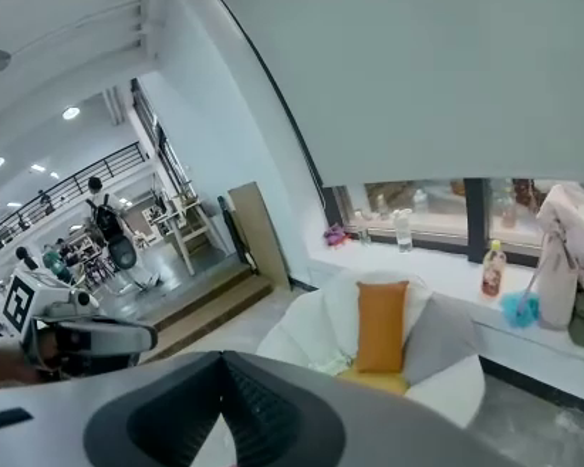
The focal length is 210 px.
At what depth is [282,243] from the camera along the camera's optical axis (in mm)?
1826

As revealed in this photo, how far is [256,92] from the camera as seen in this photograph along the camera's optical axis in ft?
4.34

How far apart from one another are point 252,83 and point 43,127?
5.19 m

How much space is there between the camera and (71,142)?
2.99 metres

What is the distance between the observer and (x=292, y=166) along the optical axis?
147.8cm

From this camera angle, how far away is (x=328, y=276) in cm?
149.8

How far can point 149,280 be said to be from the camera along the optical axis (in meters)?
2.34

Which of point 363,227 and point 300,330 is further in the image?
point 363,227

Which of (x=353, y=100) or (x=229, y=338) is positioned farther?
(x=229, y=338)

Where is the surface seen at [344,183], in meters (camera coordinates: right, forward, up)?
(0.337, 1.396, 0.311)

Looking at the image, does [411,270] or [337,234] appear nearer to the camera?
[411,270]

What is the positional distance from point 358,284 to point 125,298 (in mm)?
2957

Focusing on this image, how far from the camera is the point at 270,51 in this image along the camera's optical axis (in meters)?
1.21

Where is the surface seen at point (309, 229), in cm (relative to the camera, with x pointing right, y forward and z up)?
(12.2, 156.8, 3.0)

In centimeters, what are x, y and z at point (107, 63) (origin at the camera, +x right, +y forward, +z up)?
(-174.5, 136.9, 187.9)

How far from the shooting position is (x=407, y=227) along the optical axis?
1165 millimetres

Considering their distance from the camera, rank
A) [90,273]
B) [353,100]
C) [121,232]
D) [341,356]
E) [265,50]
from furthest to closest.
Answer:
[90,273] > [121,232] > [265,50] > [353,100] > [341,356]

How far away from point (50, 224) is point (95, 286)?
2487mm

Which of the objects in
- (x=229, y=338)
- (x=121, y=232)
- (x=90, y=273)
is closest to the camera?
(x=229, y=338)

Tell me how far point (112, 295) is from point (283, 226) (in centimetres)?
294.6

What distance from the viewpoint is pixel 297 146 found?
1.50 meters

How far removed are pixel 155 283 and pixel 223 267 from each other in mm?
1040

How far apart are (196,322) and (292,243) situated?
1093 mm
